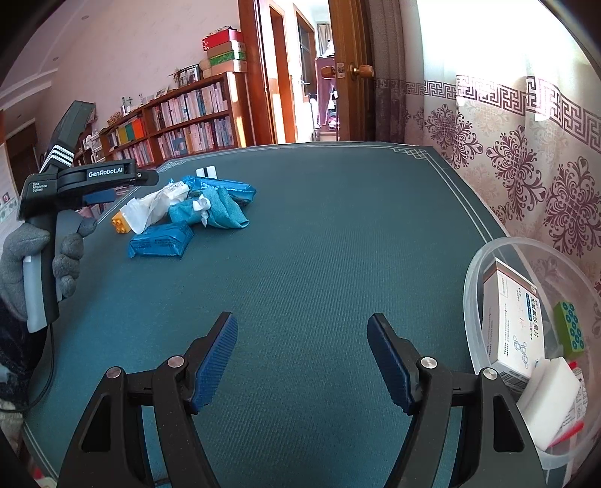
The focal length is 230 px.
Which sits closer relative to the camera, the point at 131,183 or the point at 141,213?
the point at 131,183

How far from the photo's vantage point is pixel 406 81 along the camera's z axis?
0.625 metres

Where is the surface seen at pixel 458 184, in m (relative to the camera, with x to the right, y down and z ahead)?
(0.270, -0.120, 0.317)

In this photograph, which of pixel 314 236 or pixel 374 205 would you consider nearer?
pixel 314 236

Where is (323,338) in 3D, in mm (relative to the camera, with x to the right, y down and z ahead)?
(16, 60, 158)

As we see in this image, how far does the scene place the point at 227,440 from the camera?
105mm

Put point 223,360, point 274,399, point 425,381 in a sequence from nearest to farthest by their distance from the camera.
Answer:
point 425,381 → point 223,360 → point 274,399

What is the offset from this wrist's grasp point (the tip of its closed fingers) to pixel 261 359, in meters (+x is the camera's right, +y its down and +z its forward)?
(-0.029, 0.037, 0.020)

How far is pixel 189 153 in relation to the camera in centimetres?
145.8

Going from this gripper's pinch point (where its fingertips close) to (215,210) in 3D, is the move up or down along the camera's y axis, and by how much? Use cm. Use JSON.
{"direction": "up", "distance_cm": 8.5}

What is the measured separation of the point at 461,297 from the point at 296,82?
3009 millimetres

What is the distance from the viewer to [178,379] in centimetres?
6.5

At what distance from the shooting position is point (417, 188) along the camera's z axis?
31.1cm

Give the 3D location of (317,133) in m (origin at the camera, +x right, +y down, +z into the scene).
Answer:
(0.248, -1.771, 3.064)

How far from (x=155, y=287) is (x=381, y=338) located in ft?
0.741

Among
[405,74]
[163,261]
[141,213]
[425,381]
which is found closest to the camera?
[425,381]

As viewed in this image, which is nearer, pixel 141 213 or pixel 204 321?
pixel 204 321

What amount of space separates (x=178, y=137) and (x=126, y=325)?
1.713 m

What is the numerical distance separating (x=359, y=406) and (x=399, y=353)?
6.7 centimetres

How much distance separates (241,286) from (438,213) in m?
0.252

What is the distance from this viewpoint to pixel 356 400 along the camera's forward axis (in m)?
0.120

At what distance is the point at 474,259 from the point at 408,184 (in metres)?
0.207

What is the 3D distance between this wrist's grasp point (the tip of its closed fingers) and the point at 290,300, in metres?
0.058

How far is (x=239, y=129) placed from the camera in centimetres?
128.6

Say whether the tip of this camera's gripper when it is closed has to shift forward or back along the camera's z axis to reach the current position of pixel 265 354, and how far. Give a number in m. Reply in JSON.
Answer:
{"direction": "forward", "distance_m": 0.023}

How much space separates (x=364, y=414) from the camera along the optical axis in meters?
0.113

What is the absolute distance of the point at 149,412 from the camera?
4.48 inches
